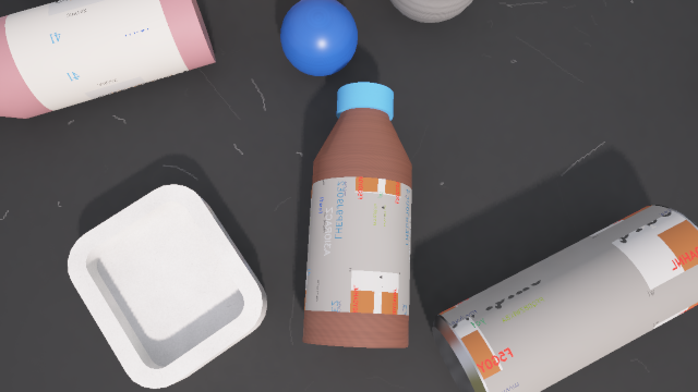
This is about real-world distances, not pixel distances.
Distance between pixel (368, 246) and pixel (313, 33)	116 millimetres
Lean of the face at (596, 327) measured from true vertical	72 degrees
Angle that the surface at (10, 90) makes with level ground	53 degrees
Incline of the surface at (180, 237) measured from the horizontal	0 degrees
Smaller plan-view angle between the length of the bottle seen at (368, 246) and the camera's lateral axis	87 degrees
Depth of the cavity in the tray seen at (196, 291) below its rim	13 millimetres
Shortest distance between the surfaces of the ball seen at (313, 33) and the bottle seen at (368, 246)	15 millimetres
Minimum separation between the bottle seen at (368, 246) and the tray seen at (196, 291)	21 millimetres
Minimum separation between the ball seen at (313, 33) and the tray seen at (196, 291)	88 millimetres
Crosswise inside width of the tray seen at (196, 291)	57 millimetres
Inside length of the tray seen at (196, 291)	70 millimetres
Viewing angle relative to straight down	12 degrees
